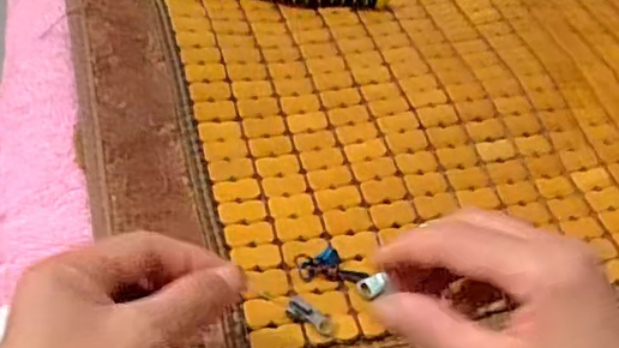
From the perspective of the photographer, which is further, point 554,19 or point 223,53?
point 554,19

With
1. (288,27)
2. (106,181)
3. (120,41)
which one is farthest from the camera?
(288,27)

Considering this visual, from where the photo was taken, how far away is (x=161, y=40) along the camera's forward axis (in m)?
0.485

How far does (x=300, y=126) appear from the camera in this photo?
45.8 centimetres

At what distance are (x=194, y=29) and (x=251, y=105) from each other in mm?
82

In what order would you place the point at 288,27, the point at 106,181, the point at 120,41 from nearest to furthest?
1. the point at 106,181
2. the point at 120,41
3. the point at 288,27

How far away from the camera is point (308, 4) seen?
543mm

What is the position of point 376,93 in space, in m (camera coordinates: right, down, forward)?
(0.047, -0.057, 0.479)

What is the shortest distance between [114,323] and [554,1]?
0.490m

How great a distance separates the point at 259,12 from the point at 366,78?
107 mm

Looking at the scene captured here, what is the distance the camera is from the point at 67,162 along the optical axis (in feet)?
1.413

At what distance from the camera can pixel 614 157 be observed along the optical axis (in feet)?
1.554

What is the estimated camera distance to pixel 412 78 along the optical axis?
492mm

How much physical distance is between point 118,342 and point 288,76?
295 mm

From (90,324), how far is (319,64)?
1.023 feet

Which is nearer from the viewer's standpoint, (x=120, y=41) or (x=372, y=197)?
(x=372, y=197)

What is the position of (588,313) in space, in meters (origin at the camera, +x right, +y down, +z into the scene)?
(0.096, 0.048, 0.236)

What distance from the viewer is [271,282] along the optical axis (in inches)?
14.74

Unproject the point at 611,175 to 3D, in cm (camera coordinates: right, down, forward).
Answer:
(20.4, 0.1, 46.2)

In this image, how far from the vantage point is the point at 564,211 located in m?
0.436

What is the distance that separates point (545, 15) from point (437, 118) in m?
0.175

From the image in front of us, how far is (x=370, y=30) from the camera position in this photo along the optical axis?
529mm
